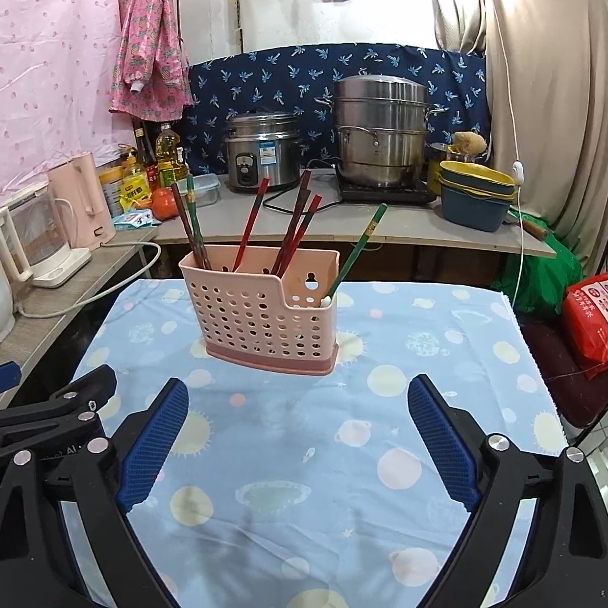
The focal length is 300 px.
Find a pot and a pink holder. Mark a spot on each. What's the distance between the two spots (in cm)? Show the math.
Pot: at (380, 111), depth ~ 66.2 cm
Pink holder: at (266, 321), depth ~ 35.2 cm
Offset in the image plane ~ 57.4 cm
Depth offset = 66.2 - 35.2 = 31.0 cm
Total distance = sqrt(offset in the image plane**2 + depth offset**2) = sqrt(57.4**2 + 31.0**2) = 65.2 cm
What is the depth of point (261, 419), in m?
0.335
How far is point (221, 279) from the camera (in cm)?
33.2
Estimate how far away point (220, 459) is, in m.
0.293
